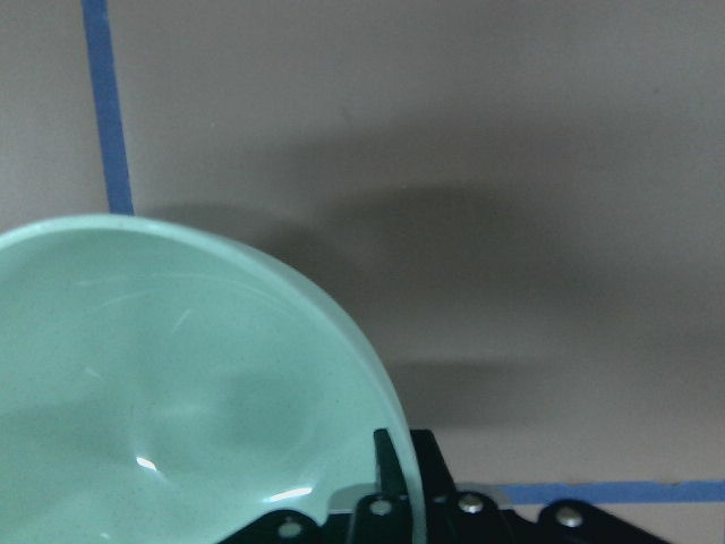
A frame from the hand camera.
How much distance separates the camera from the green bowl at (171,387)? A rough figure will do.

20 centimeters

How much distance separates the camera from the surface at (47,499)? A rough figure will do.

19 centimeters

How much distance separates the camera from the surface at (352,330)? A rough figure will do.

20 centimeters

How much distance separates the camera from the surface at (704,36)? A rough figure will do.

18 centimeters

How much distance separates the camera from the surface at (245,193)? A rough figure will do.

20 centimeters

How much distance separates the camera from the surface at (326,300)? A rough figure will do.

20 centimeters

